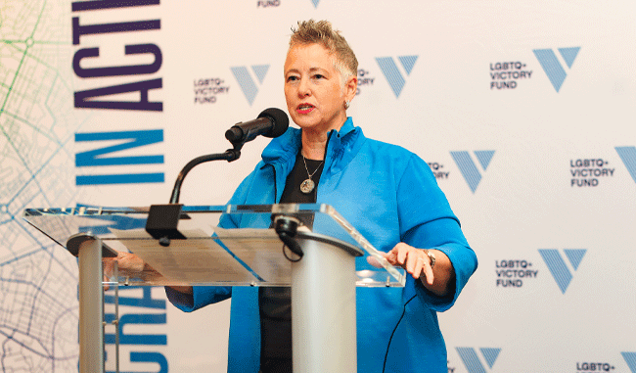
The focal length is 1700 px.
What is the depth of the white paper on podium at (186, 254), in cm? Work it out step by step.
Edges: (111, 230), (259, 281)
Actual size across the view: about 27.1 cm
Apparent size = sqrt((259 - 111)^2 + (281 - 230)^2) = 157 px
Distance from the camera = focal length * actual size / apparent size = 1700 * 27.1 / 157 = 293.4 cm
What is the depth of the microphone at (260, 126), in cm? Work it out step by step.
Edges: (231, 143), (287, 115)
Actual size across the view: about 11.8 cm
Apparent size = sqrt((287 - 231)^2 + (143 - 115)^2) = 63 px
Distance from the camera = focal length * actual size / apparent size = 1700 * 11.8 / 63 = 318.4 cm
